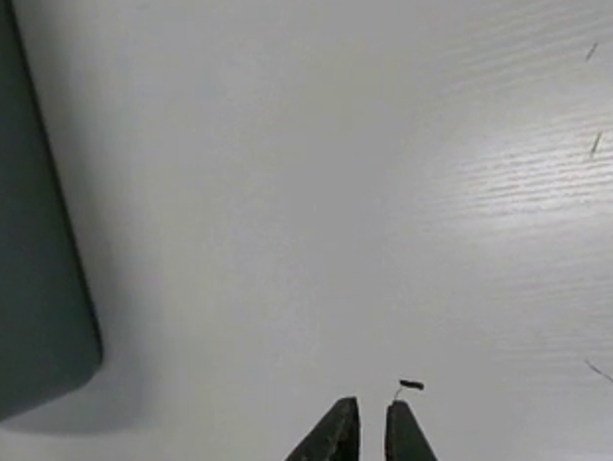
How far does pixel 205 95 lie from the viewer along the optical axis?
0.476 meters

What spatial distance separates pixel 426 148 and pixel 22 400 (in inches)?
13.96

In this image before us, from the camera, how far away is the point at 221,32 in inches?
18.01

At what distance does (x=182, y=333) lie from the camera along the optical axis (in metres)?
0.537

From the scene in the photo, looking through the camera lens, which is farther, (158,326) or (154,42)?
(158,326)

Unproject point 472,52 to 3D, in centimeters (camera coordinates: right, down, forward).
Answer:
(7.3, -7.8, 34.2)

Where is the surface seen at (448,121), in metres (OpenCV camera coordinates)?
(0.065, -0.050, 0.356)

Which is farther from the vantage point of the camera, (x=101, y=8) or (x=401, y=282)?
(x=101, y=8)

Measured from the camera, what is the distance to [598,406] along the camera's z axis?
0.321 meters

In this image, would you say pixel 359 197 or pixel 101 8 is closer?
pixel 359 197

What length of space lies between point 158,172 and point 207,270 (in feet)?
0.243

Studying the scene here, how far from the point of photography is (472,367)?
0.367 metres

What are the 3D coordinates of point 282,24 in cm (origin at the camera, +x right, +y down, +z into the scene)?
(-1.1, -10.7, 42.2)

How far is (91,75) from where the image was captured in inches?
22.04

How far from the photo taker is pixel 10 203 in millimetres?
578

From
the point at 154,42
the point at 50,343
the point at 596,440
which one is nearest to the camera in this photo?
the point at 596,440

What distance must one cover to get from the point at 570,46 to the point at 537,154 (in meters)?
0.046

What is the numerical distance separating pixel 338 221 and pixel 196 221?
123 mm

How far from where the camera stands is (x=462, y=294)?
0.365 meters

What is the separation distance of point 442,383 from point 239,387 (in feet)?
0.547

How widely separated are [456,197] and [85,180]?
0.325 meters

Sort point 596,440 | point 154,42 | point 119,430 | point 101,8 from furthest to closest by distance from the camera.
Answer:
point 119,430
point 101,8
point 154,42
point 596,440

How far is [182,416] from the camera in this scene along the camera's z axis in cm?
55.6
